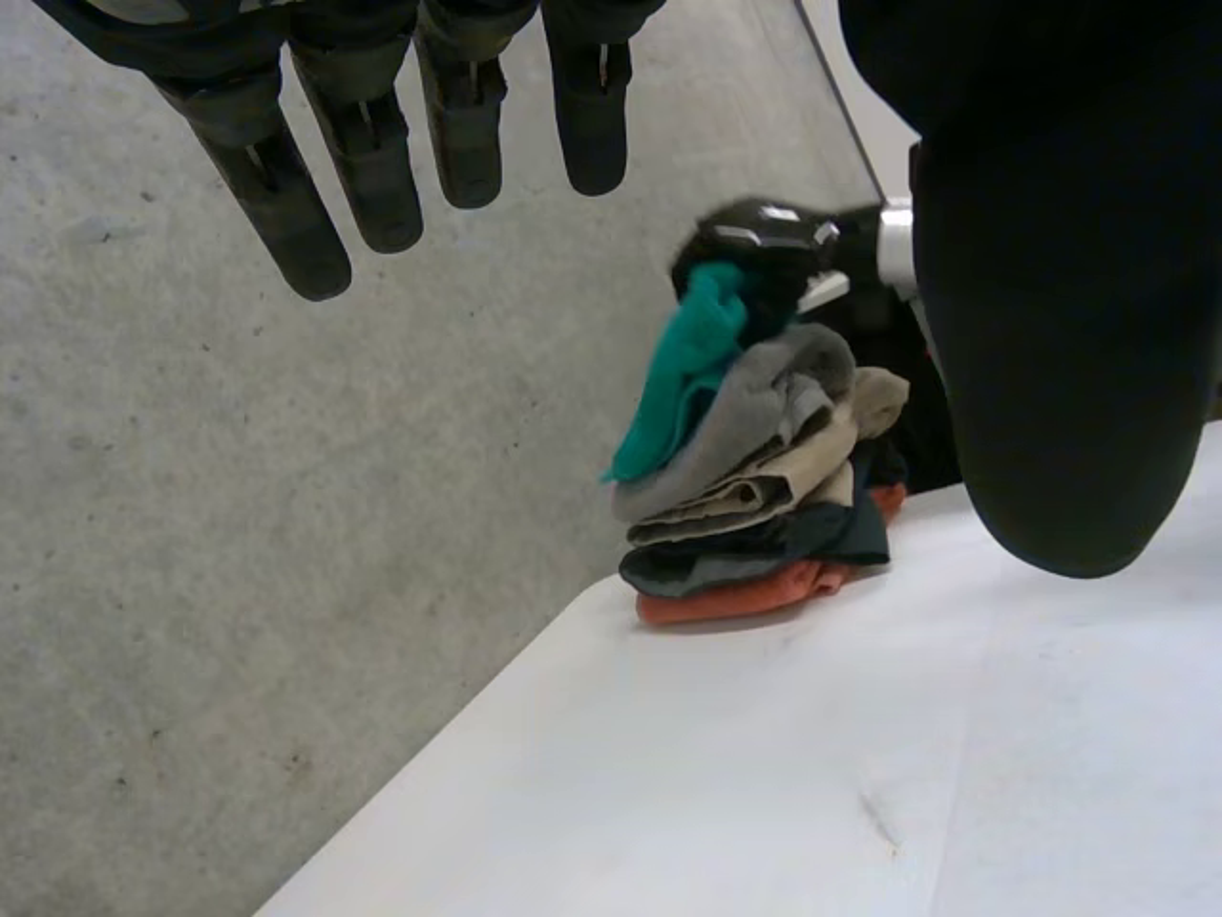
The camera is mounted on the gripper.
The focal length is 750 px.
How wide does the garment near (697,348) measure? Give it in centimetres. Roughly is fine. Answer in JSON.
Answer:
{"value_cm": 5}
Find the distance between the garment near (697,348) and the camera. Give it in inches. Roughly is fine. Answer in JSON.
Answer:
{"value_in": 22}
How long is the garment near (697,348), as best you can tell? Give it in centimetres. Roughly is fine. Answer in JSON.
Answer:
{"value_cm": 20}
